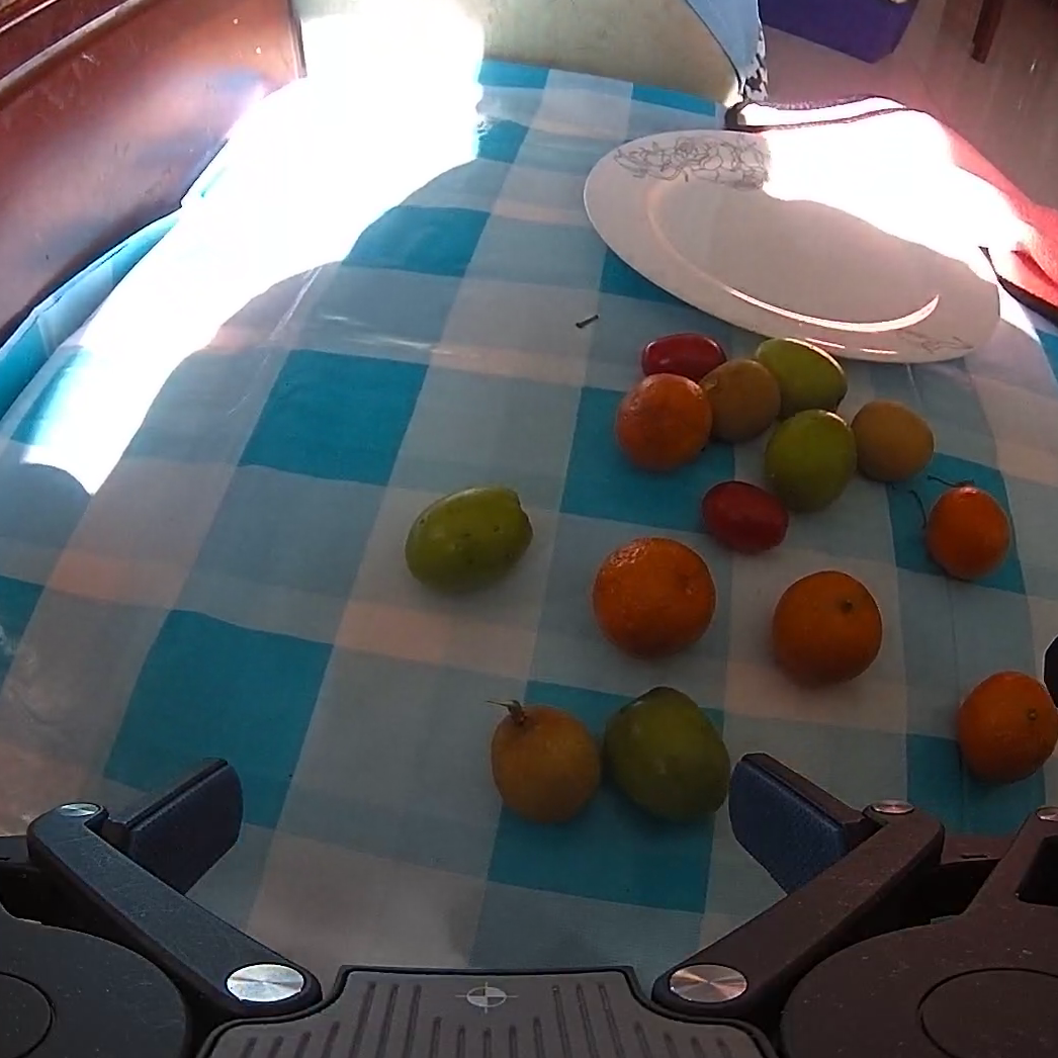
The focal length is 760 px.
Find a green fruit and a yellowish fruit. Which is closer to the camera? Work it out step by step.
Green fruit: pixel (665, 752), depth ~ 17.6 cm
Yellowish fruit: pixel (894, 441), depth ~ 23.1 cm
Compare the depths: 17.6 < 23.1
Closer: green fruit
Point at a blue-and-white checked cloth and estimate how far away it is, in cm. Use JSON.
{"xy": [136, 564], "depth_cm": 23.5}
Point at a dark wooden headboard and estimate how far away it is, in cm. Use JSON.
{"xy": [23, 49], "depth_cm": 21.3}
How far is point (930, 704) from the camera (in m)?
0.202
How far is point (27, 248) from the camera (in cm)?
27.1
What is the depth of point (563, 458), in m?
0.251
